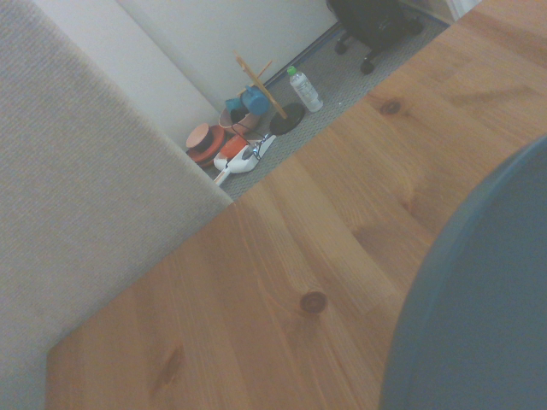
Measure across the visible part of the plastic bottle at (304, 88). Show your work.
Physical span ≈ 22.2 cm
Edge pixels: (289, 67), (319, 109)
Apparent span = √((319 − 289)² + (109 − 67)²) = 52 px
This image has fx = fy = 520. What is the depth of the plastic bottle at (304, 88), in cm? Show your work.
Depth = focal length × physical span ÷ apparent span = 520 × 22.2 ÷ 52 = 222.0 cm
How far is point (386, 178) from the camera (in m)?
0.466
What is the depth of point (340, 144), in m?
0.534
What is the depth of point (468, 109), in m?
0.461
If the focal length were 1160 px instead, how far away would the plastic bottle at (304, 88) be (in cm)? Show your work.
Depth = focal length × physical span ÷ apparent span = 1160 × 22.2 ÷ 52 = 495.2 cm
